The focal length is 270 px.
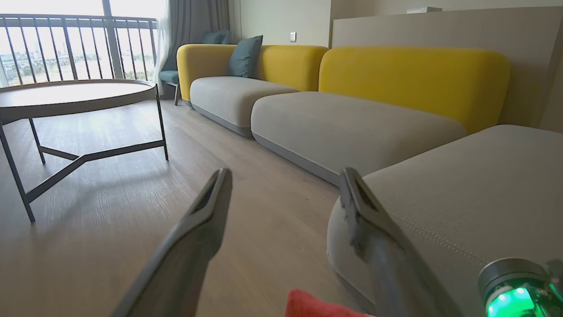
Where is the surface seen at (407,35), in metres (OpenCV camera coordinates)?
(0.776, -0.755, 1.599)

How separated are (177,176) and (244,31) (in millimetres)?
2415

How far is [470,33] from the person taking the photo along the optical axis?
4.320ft

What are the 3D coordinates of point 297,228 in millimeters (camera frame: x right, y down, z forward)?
(57, 259, 1030)

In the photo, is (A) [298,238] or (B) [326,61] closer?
(A) [298,238]

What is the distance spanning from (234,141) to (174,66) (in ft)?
6.38

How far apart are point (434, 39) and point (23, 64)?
140.00 inches

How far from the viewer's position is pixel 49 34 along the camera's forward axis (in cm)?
265.0

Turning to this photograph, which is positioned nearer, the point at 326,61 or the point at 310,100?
the point at 310,100

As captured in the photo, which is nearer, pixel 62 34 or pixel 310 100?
pixel 310 100

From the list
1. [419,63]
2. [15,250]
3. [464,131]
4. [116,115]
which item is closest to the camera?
[15,250]

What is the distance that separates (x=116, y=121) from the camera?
7.528 feet

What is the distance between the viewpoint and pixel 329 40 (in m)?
2.18

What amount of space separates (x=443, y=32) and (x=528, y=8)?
1.260ft

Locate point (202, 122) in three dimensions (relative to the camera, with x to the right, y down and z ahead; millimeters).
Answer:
(-660, -300, 2298)

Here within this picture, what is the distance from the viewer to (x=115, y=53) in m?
3.05

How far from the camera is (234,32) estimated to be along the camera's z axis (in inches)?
134.51

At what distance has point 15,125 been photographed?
2192mm

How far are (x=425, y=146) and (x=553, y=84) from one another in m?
0.94

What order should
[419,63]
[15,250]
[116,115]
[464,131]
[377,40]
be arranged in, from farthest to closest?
[116,115]
[377,40]
[419,63]
[464,131]
[15,250]

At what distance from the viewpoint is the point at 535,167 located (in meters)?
0.67

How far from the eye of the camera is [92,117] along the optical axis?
241.2 cm

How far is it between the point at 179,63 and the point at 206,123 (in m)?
0.86
